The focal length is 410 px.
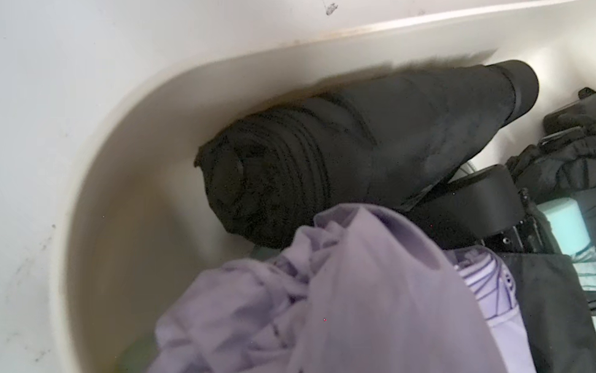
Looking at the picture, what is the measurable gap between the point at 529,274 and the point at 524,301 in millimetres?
11

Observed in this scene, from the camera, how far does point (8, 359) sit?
12.8 centimetres

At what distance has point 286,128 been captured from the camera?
0.397ft

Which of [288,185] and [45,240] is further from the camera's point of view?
[45,240]

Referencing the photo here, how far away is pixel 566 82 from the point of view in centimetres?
30.5

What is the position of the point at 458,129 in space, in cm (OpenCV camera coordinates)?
(6.1, -2.0, 15.4)

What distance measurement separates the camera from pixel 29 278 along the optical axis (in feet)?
0.45

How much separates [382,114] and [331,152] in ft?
0.07

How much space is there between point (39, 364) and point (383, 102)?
0.434 ft

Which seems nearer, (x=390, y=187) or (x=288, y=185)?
(x=288, y=185)

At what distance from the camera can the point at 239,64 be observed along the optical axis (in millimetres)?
100

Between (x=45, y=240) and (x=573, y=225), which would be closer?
(x=45, y=240)

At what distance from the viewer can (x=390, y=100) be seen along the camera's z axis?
0.13m

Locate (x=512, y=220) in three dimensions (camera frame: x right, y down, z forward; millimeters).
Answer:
(87, 13, 162)

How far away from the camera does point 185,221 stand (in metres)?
0.16

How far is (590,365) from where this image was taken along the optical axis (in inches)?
6.21

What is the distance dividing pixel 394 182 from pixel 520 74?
9.8cm

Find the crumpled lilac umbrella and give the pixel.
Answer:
(347, 372)
